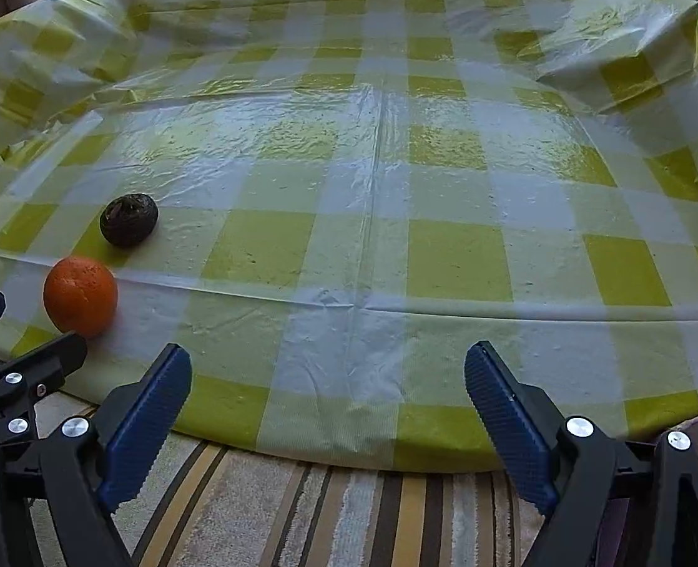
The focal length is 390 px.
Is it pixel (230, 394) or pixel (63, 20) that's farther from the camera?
Pixel (63, 20).
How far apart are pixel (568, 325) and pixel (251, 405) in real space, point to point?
0.159 metres.
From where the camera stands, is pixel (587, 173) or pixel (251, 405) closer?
Pixel (251, 405).
